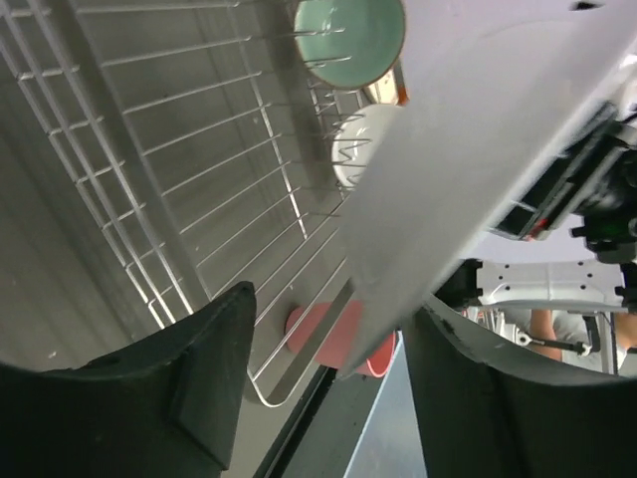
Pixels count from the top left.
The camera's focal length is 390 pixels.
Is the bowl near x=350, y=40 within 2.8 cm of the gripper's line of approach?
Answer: No
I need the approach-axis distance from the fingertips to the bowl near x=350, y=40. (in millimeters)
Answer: Approx. 370 mm
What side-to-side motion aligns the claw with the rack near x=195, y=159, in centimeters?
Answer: 11.3 cm left
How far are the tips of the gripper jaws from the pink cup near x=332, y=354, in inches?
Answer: Approx. 10.3 in
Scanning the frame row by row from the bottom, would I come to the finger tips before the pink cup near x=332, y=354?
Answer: No
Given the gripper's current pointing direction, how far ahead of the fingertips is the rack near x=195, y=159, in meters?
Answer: Approx. 0.185 m
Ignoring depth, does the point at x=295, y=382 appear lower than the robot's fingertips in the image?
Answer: Yes
